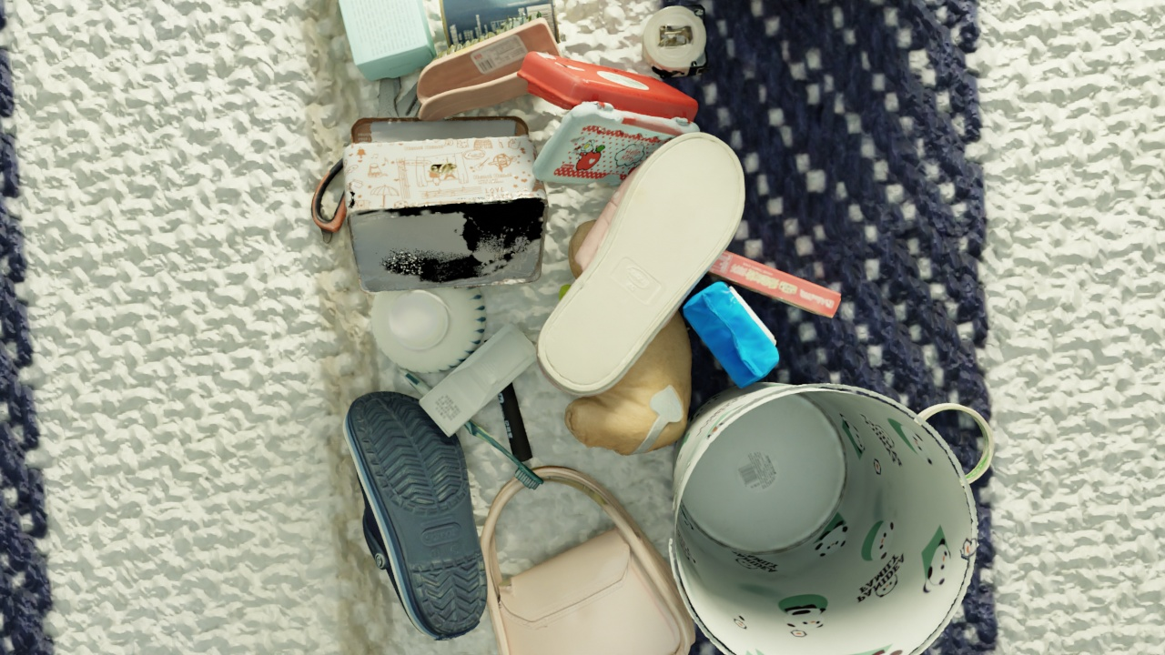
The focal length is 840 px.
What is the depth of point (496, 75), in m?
0.755
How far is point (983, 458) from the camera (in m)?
0.848
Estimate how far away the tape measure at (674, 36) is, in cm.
83.6
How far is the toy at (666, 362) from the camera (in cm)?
80.5
